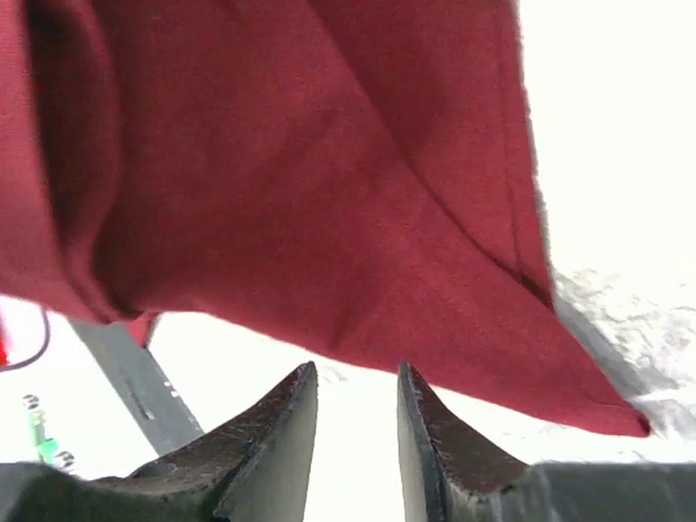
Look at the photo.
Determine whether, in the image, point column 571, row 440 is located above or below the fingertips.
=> Point column 571, row 440 appears below the fingertips in the image.
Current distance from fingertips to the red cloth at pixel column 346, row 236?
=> Something like 0.072 m.
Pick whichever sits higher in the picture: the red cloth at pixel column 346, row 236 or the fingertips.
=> In the picture, the red cloth at pixel column 346, row 236 appears higher than the fingertips.
